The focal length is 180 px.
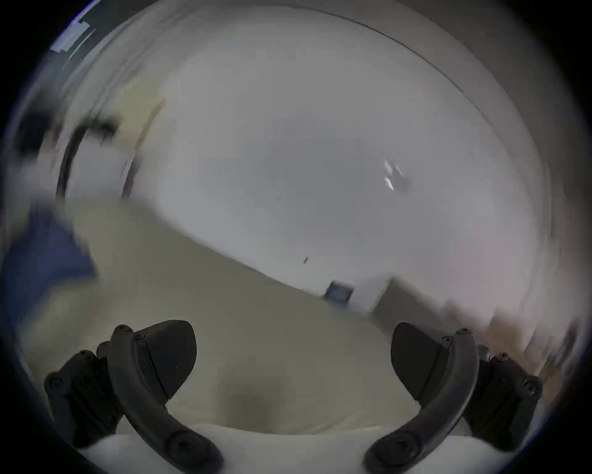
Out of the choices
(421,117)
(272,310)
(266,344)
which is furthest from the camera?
(421,117)

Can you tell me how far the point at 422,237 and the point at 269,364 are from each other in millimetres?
1268

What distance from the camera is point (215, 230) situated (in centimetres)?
108.2

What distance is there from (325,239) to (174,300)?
87.9 centimetres

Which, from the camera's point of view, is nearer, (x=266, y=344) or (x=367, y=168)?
(x=266, y=344)

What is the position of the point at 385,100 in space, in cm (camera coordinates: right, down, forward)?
(67.8, -103.4, 94.2)

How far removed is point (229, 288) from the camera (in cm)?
71.4

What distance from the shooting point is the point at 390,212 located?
1.063 metres

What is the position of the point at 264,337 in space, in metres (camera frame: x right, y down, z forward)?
(-0.104, 0.329, 0.510)

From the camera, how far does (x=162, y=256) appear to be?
0.664 metres

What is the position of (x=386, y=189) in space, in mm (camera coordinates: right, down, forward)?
(604, -320, 1042)

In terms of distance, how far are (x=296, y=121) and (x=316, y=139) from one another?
18.7 centimetres

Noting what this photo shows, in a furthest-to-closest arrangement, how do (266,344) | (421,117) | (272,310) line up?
(421,117), (272,310), (266,344)

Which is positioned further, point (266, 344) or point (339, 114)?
point (339, 114)

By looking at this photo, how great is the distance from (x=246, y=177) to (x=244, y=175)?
21 mm

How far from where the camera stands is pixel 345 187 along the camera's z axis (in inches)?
41.15

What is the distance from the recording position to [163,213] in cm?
106.7

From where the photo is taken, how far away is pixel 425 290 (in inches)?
44.67

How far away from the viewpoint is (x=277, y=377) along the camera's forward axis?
1.203 feet

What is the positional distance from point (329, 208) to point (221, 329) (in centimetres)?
87.4

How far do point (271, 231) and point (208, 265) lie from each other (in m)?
0.432

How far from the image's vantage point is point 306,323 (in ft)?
2.236
